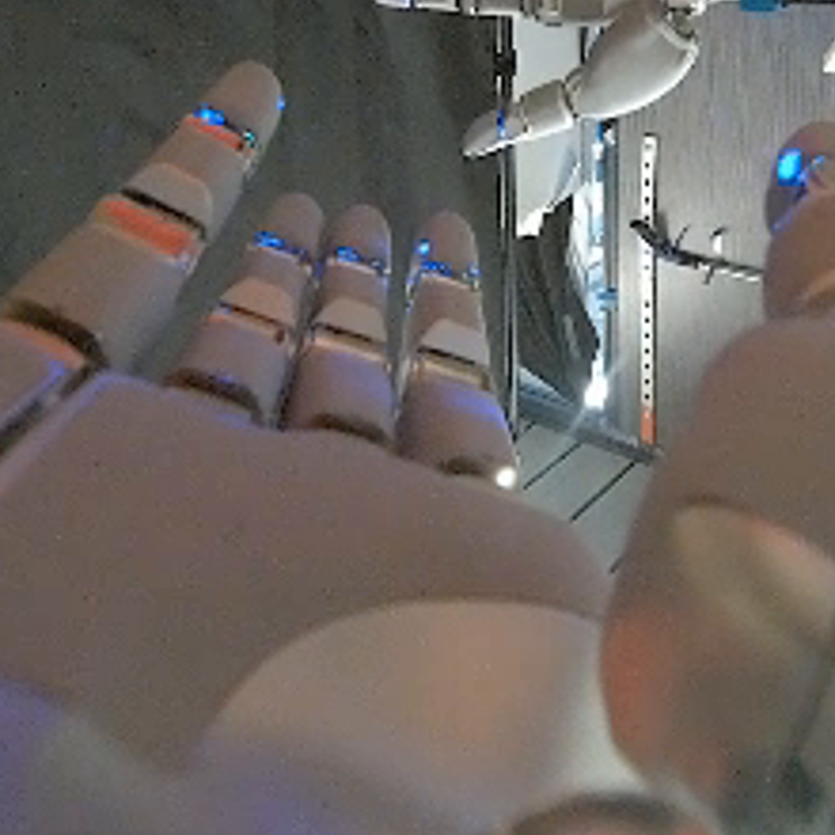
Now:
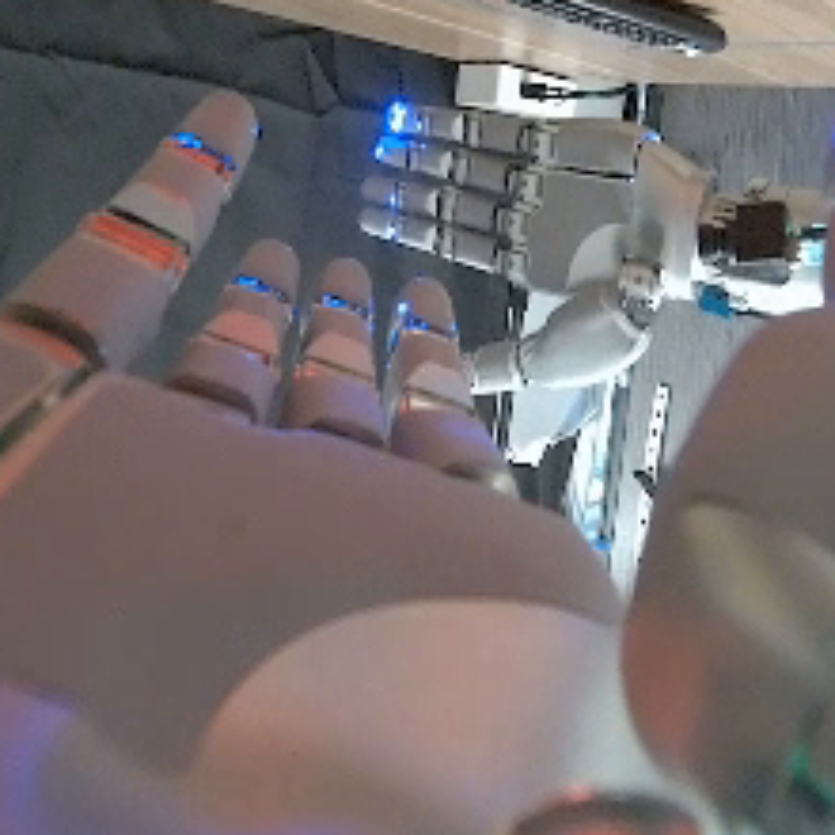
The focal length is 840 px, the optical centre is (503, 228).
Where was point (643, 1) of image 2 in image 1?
out of view
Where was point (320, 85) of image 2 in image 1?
out of view
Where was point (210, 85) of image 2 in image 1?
out of view
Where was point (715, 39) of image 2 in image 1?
out of view
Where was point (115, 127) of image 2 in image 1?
out of view
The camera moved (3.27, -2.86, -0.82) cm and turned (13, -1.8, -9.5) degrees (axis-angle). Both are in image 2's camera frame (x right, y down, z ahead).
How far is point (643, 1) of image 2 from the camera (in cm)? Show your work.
In image 1: out of view, so can't triangulate
Estimated depth ≈ 53.9 cm
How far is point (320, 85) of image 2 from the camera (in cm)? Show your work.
In image 1: out of view, so can't triangulate
Estimated depth ≈ 93.4 cm
